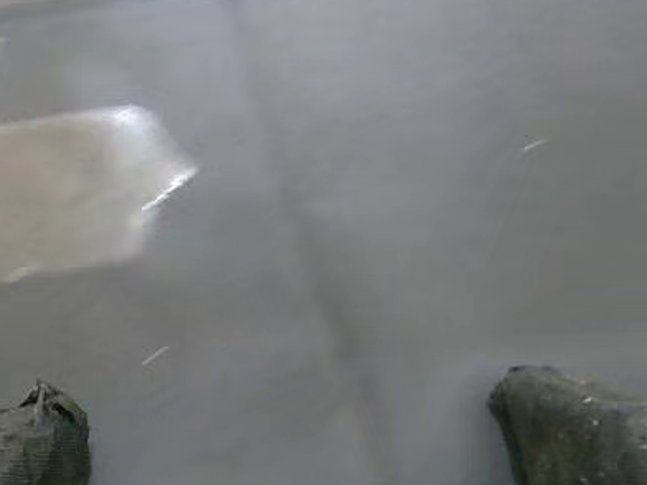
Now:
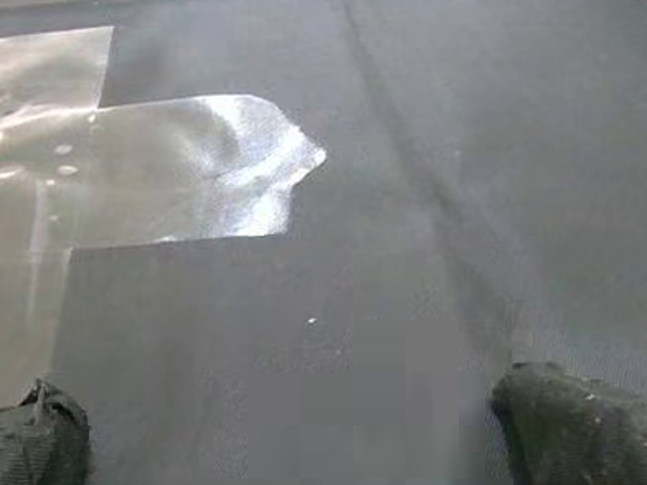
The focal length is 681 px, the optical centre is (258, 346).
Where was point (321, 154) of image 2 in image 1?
[190, 169]
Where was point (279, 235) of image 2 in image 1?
[137, 261]
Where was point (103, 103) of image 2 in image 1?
out of view
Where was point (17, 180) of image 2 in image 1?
out of view
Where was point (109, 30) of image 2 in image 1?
out of view
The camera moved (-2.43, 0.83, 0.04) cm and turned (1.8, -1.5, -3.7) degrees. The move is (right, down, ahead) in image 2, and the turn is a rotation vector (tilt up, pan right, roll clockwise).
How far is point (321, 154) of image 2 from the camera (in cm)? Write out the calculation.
Same point in image 1: (190, 169)
Lens distortion: small
With the camera's turn undone = (190, 169) rotated by (-1.8, 1.5, 3.7) degrees = (219, 189)
Shift in x = 219 - 321 = -102 px
Pixels from centre = 219 - 258 = -39 px
Depth = (focal length * move right - pixels from centre * move ahead) / shift = (681 * (-2.43) - (-39) * 0.04) / (-102) = (-1654.83 - (-1.56)) / (-102) = -1653.27 / (-102) = 16.2 cm
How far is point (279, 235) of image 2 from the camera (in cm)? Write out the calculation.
Same point in image 1: (137, 261)
Lens distortion: small
With the camera's turn undone = (137, 261) rotated by (-1.8, 1.5, 3.7) degrees = (161, 276)
Shift in x = 161 - 279 = -118 px
Pixels from centre = 161 - 258 = -97 px
Depth = (focal length * move right - pixels from centre * move ahead) / shift = (681 * (-2.43) - (-97) * 0.04) / (-118) = (-1654.83 - (-3.88)) / (-118) = -1650.95 / (-118) = 14.0 cm
